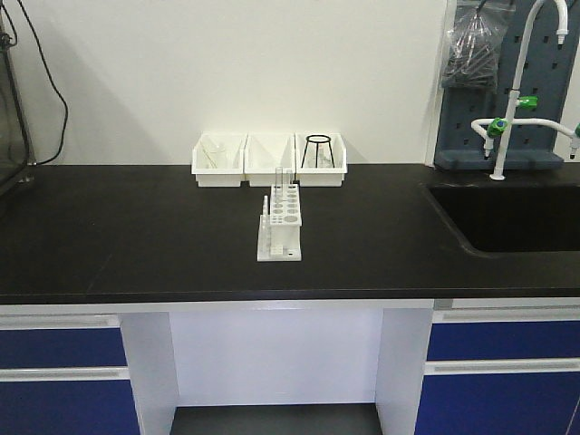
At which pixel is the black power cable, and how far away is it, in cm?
(28, 20), 135.1 cm
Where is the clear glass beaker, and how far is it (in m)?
(217, 152), 1.517 m
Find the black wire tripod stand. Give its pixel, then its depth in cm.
(315, 139), 151.2 cm
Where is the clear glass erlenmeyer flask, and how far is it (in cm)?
(317, 155), 145.0 cm
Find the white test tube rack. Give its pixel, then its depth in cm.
(278, 227), 97.6 cm
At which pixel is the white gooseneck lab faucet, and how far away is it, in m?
(498, 128), 1.179 m
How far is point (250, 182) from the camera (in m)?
1.374
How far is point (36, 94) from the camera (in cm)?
146.2
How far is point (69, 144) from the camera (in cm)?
154.5
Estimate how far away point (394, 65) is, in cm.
144.7
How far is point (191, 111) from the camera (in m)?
1.489
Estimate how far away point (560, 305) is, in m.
0.956
